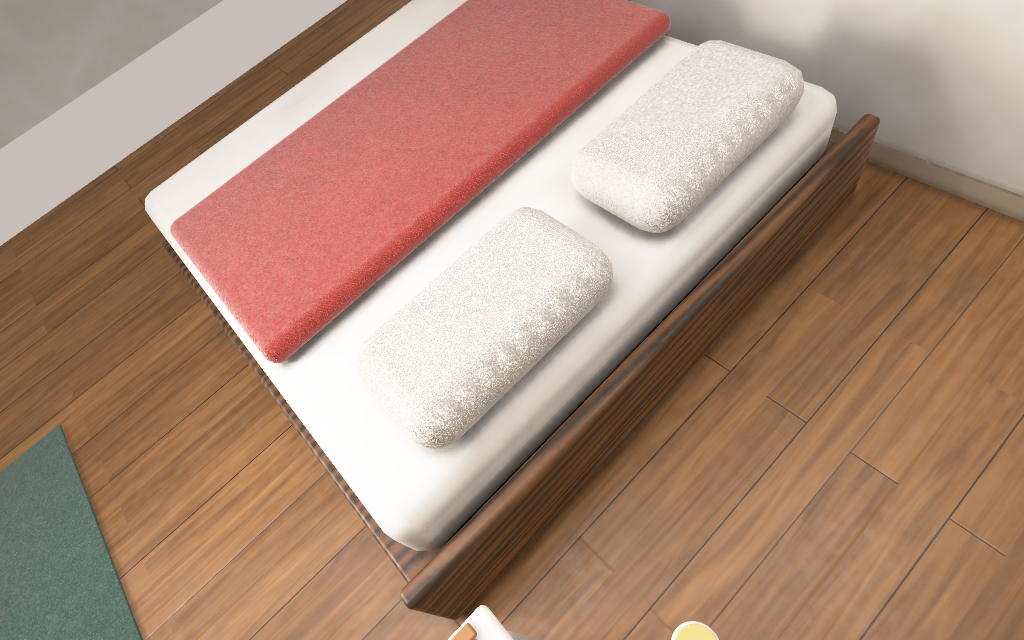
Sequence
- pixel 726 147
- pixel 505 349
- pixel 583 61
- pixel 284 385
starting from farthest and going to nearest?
pixel 583 61, pixel 284 385, pixel 726 147, pixel 505 349

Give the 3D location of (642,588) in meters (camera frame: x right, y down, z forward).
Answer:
(0.384, 0.790, 1.660)

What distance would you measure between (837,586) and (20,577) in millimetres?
2872

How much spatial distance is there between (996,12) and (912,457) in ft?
4.293

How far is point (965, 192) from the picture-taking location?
2048 millimetres

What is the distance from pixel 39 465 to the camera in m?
2.452

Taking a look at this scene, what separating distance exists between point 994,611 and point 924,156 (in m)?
1.518

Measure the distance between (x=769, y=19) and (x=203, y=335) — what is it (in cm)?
276.0

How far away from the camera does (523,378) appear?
1529mm

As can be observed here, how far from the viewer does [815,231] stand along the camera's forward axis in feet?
6.830

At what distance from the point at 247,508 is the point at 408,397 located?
1.161 meters

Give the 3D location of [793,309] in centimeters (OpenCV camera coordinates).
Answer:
(99.8, -3.7, 200.2)

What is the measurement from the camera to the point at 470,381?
4.500 feet

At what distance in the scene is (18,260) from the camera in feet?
10.946

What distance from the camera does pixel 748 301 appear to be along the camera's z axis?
1984mm

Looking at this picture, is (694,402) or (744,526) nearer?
(744,526)

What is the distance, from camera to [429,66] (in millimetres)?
2262

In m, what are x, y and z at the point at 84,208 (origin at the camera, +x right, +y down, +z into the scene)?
(-2.619, -0.683, 3.459)

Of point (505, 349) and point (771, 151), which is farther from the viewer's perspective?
point (771, 151)

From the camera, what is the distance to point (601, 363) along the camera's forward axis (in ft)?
5.383

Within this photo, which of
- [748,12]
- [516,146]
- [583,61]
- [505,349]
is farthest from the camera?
[748,12]

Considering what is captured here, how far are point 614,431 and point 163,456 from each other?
1862 millimetres

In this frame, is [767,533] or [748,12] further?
[748,12]
